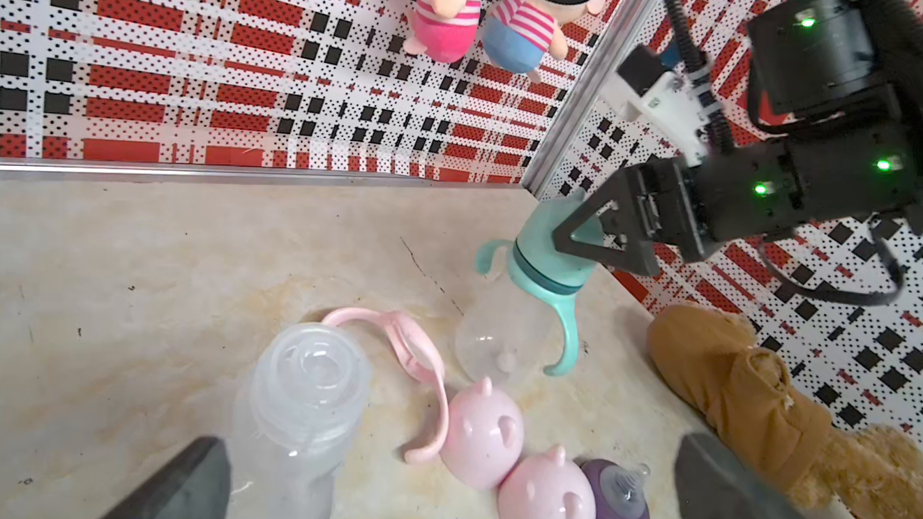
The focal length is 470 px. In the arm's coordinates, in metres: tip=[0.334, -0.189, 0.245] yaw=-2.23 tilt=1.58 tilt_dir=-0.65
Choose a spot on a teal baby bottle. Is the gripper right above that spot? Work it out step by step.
Teal baby bottle: pixel (534, 262)
Where the gripper would land: below the picture
Gap right in the picture ≈ 0.117 m
Gap up in the picture ≈ 0.263 m
Picture right, in the arm's axes = (cos(yaw), sin(yaw)) = (cos(-2.23), sin(-2.23)) = (-0.612, -0.790)
Picture up, in the arm's axes = (-sin(yaw), cos(yaw)) = (0.790, -0.612)
Move = gap right × picture right + gap up × picture up = 0.117 × (-0.612, -0.790) + 0.263 × (0.790, -0.612) = (0.136, -0.253) m
Goal = tip + move = (0.334, -0.189) + (0.136, -0.253) = (0.470, -0.442) m
Length of the move = √(0.136² + (-0.253)²) = 0.287 m
Lined up (within 0.02 m)? 0.287 ≥ 0.02, so no
